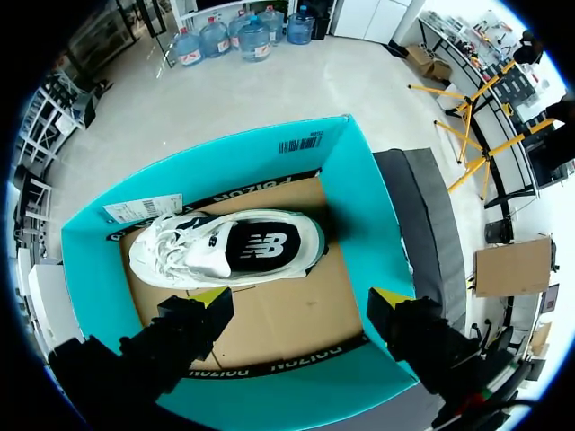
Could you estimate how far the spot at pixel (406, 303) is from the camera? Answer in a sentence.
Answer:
It's about 0.077 m away.
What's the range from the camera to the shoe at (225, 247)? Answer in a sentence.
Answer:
Its depth is about 0.159 m.
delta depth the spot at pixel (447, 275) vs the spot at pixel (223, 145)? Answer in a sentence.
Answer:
The gap is 0.166 m.
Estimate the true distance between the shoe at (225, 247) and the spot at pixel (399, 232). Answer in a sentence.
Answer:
My estimate is 0.147 m.
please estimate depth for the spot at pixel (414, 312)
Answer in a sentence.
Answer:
The spot at pixel (414, 312) sits about 0.066 m away.
